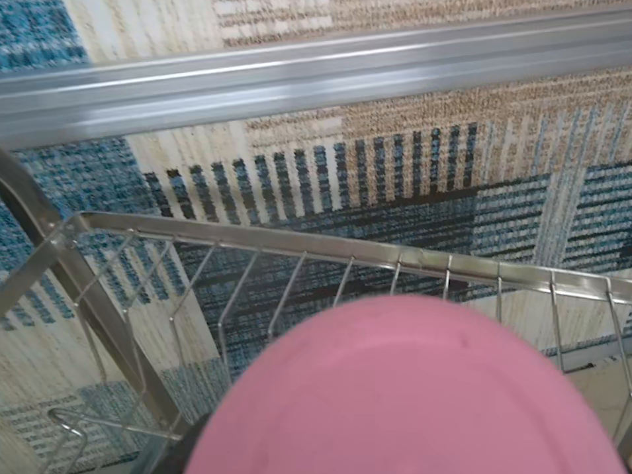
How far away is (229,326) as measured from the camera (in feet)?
1.46

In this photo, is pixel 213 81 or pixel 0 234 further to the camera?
pixel 0 234

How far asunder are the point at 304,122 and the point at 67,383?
329mm

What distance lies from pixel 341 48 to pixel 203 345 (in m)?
0.31

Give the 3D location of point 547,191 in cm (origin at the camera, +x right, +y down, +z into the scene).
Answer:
(21.0, -3.8, 37.5)

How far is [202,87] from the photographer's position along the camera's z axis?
0.25 metres

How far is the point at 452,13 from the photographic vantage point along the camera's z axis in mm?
266

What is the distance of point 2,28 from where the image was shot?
10.24 inches

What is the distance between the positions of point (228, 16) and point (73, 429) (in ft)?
1.37

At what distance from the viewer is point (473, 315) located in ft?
0.24

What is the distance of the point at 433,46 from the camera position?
0.24 m

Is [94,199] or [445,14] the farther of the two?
[94,199]

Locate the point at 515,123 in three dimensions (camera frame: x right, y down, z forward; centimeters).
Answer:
(15.9, -8.4, 32.7)

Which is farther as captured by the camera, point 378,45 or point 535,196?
point 535,196

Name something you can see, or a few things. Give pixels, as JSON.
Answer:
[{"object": "pink cup", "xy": [406, 443]}, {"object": "top shelf", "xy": [347, 247]}]

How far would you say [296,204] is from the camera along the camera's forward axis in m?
0.36

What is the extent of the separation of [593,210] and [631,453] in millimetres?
218

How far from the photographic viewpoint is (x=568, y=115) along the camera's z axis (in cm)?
32.4
